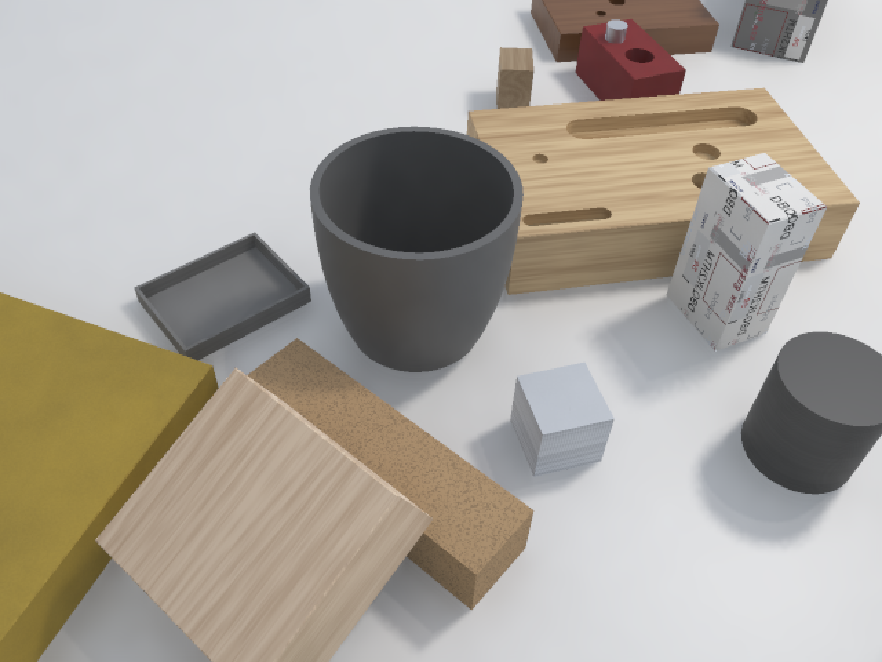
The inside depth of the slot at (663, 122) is 9 millimeters.
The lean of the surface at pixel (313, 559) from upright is 65 degrees.
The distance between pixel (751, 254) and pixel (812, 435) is 81 millimeters.
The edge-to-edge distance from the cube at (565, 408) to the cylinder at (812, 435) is 64 millimeters.
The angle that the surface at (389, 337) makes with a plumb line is 10 degrees.
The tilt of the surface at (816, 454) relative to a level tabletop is 90 degrees.
